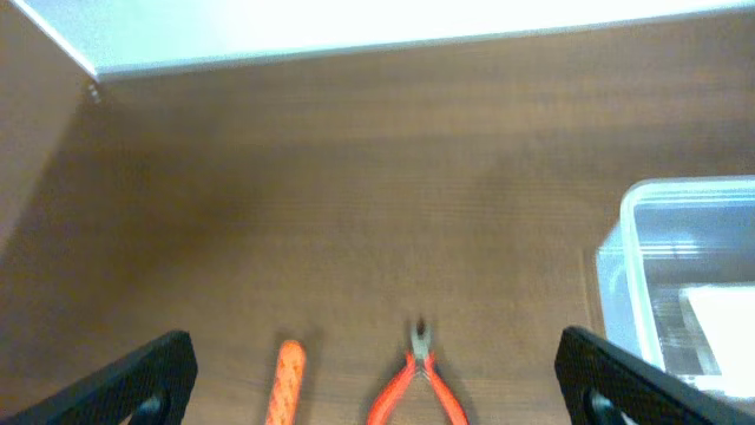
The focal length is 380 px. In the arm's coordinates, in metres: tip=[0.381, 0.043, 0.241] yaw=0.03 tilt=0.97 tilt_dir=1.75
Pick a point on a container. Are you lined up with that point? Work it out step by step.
Container: at (675, 260)
Where the gripper would land if it went straight down: (439, 397)
Offset right in the picture ≈ 0.201 m
Offset up in the picture ≈ 0.101 m
Picture right, in the arm's axes = (cos(yaw), sin(yaw)) = (cos(0.03), sin(0.03)) = (1.000, 0.030)
Picture up, in the arm's axes = (-sin(yaw), cos(yaw)) = (-0.030, 1.000)
Move = offset right × picture right + offset up × picture up = 0.201 × (1.000, 0.030) + 0.101 × (-0.030, 1.000) = (0.198, 0.107) m
Target = tip + move = (0.381, 0.043) + (0.198, 0.107) = (0.579, 0.150) m
Distance to move = √(0.198² + 0.107²) = 0.225 m
Lined up (within 0.02 m)? 0.225 ≥ 0.02, so no
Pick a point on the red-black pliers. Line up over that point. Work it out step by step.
Red-black pliers: at (420, 355)
Where the gripper would land if it went straight down: (439, 397)
Offset right in the picture ≈ -0.013 m
Offset up in the picture ≈ 0.031 m
Picture right, in the arm's axes = (cos(yaw), sin(yaw)) = (cos(0.03), sin(0.03)) = (1.000, 0.030)
Picture up, in the arm's axes = (-sin(yaw), cos(yaw)) = (-0.030, 1.000)
Move = offset right × picture right + offset up × picture up = -0.013 × (1.000, 0.030) + 0.031 × (-0.030, 1.000) = (-0.014, 0.031) m
Target = tip + move = (0.381, 0.043) + (-0.014, 0.031) = (0.367, 0.074) m
Distance to move = √((-0.014)² + 0.031²) = 0.034 m
Lined up to begin with (within 0.02 m)? 0.034 ≥ 0.02, so no
